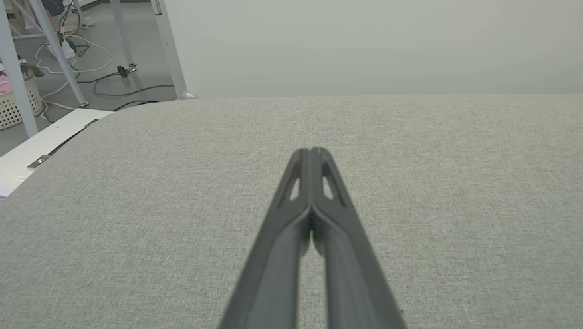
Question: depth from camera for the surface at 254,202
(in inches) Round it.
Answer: Depth: 12 inches.

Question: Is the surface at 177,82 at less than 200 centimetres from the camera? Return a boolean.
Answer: true

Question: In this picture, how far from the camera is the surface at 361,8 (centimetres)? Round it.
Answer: Looks like 58 centimetres.

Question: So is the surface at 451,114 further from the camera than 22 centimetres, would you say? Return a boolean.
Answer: true

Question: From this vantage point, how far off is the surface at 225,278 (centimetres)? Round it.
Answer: Looks like 24 centimetres.

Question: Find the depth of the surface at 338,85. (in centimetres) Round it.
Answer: Around 69 centimetres.

